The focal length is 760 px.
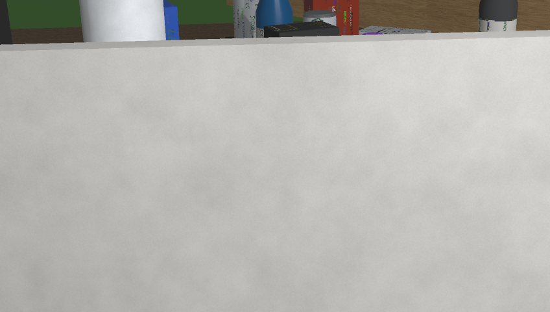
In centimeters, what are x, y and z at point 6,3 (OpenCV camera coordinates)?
(-83.2, -47.1, 236.4)

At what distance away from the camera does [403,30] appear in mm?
1372

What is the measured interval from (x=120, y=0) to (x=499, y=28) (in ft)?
2.247

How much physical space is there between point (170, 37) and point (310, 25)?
21.3cm

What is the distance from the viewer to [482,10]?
1232mm

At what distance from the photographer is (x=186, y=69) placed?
0.450 meters

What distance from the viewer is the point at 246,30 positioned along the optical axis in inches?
52.72

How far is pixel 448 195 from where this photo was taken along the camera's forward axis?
1.568ft

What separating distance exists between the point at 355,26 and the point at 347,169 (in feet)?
2.938

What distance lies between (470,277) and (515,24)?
831 mm

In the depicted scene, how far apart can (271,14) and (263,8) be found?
1.8 centimetres

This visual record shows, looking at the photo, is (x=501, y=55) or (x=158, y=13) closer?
(x=501, y=55)

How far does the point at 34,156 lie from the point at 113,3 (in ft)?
1.124

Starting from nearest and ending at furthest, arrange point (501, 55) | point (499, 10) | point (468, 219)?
1. point (501, 55)
2. point (468, 219)
3. point (499, 10)

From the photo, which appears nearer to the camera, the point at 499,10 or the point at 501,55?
the point at 501,55

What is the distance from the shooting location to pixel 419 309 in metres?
0.505

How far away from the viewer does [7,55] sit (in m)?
0.447

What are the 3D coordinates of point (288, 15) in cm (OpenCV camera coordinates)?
(2.1, -21.9, 119.9)

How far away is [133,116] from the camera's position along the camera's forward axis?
460mm

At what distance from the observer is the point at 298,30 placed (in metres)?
1.000

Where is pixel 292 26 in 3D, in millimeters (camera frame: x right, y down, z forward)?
(23, -174, 1029)

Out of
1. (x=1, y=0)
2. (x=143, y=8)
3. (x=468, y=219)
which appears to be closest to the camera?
(x=468, y=219)
